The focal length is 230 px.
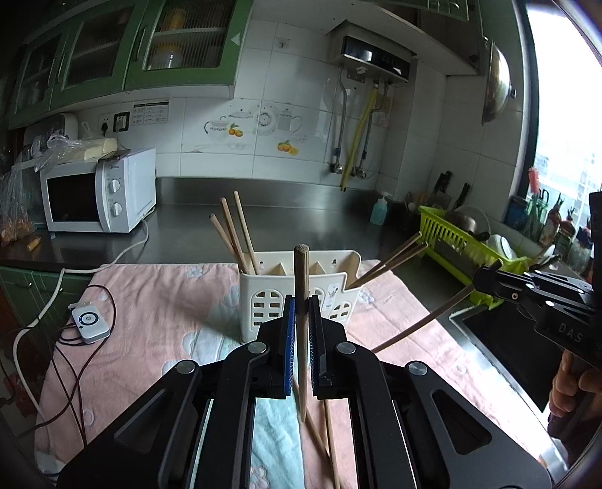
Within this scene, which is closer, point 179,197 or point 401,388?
point 401,388

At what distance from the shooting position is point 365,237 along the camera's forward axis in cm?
89.8

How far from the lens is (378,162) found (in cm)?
113.0

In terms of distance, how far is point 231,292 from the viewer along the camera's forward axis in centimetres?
45.8

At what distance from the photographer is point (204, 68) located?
1.601 ft

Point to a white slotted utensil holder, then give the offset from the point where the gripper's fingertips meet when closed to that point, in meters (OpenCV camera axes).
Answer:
(263, 301), offset (-0.055, 0.044, 0.179)

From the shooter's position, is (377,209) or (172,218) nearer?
(172,218)

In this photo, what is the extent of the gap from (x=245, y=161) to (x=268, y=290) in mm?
815

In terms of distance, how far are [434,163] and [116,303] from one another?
138.9 cm

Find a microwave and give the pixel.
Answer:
(98, 192)

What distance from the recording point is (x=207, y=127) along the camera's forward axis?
84.1cm

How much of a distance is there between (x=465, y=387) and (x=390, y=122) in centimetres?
117.7

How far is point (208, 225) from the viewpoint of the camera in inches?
29.85

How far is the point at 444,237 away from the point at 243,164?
864 millimetres

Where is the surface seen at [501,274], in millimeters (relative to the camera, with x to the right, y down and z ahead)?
(148, 23, 125)

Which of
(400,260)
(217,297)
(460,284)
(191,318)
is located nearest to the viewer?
(400,260)

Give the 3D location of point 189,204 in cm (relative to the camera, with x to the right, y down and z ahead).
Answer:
(-51.3, -17.7, 94.6)

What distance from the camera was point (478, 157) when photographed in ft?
2.568

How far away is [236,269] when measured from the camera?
0.535m
